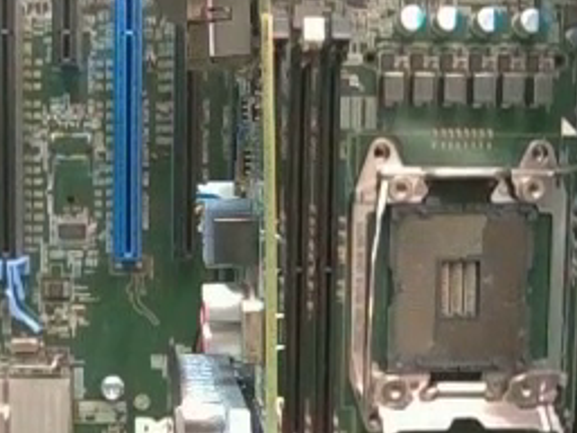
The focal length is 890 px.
depth to the spot at pixel x=366, y=82:
31.2 cm.
estimated 3D distance, the spot at pixel x=145, y=278 to the spot at pixel x=190, y=280:
1.6 cm.
camera-to-spot at pixel x=145, y=334 distance:
30.5 cm.
depth reading for the spot at pixel x=411, y=107:
31.5 cm.
the spot at pixel x=154, y=183 depth from viewpoint:
30.2 cm.
est. distance the spot at pixel x=145, y=334 to the spot at pixel x=343, y=154:
9.3 cm.
range to the spot at pixel x=343, y=154:
31.2 cm.
